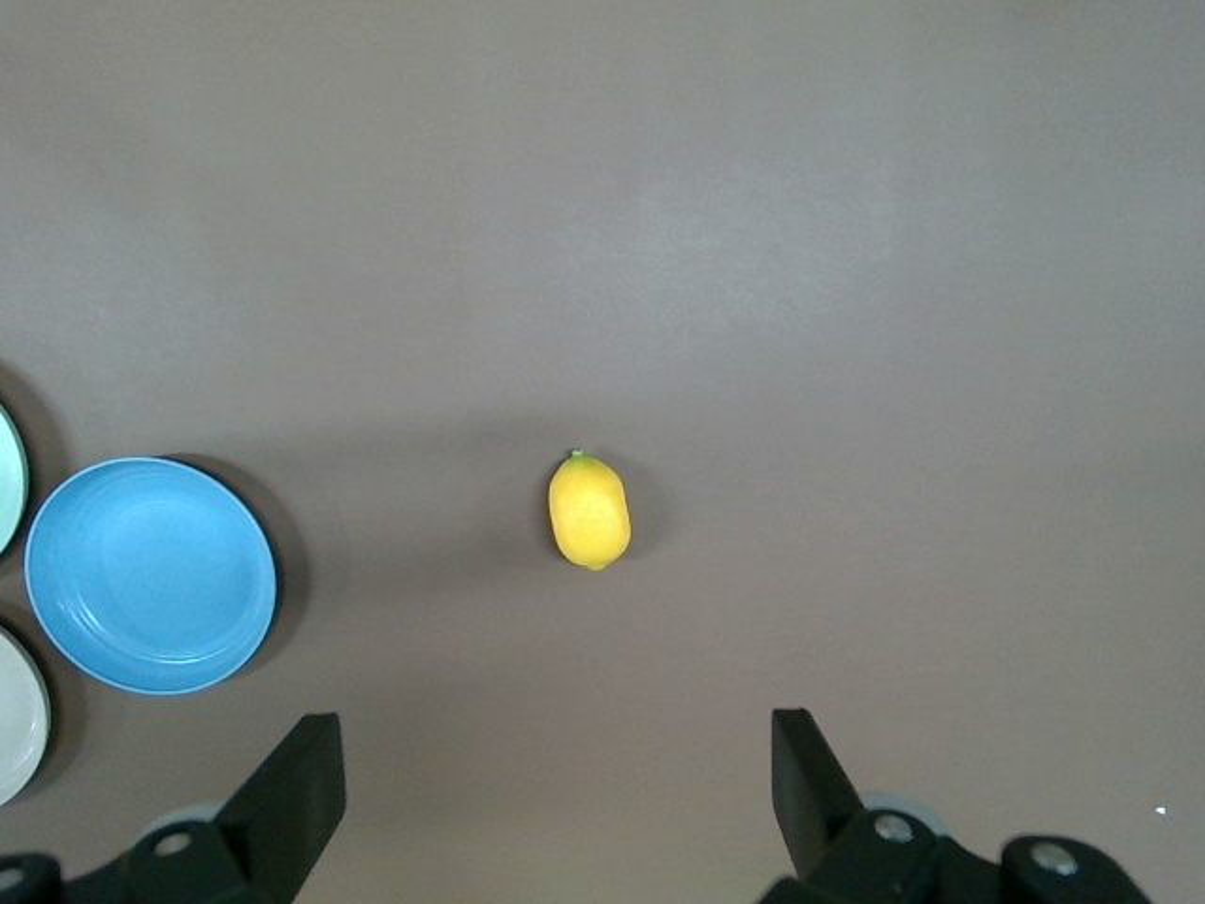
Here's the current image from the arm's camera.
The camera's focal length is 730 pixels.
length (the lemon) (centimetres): 9
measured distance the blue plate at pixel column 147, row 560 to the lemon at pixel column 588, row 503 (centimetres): 37
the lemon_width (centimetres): 6
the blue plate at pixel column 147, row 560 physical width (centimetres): 19
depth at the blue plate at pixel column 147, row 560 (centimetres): 59
